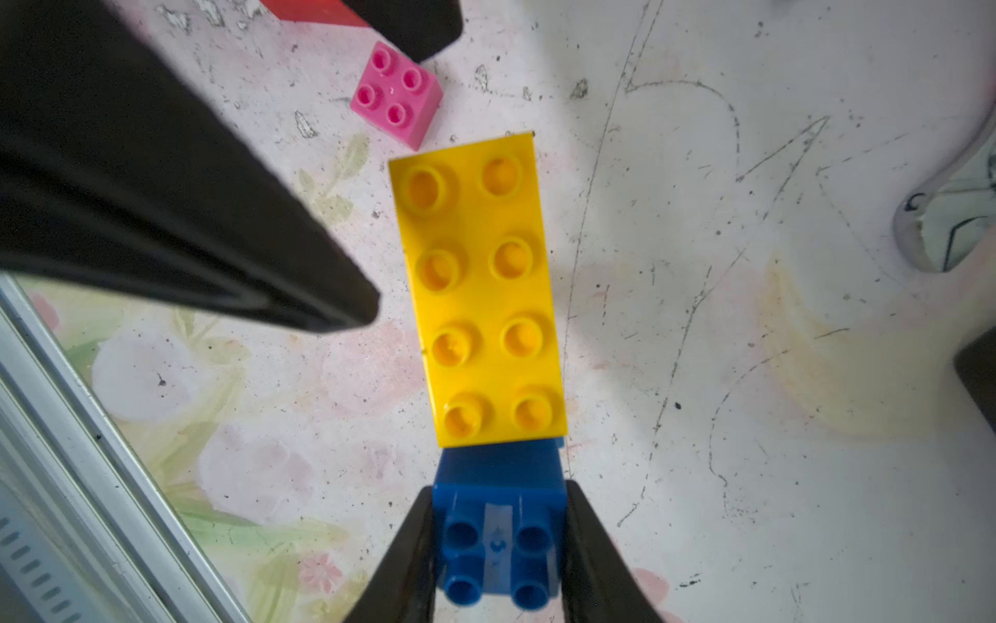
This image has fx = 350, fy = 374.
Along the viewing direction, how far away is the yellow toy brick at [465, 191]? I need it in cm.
I'd estimate 7.4 cm.
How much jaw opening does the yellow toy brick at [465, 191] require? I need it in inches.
Looks like 1.2 in.
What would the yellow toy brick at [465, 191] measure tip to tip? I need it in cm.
6.2 cm or so.
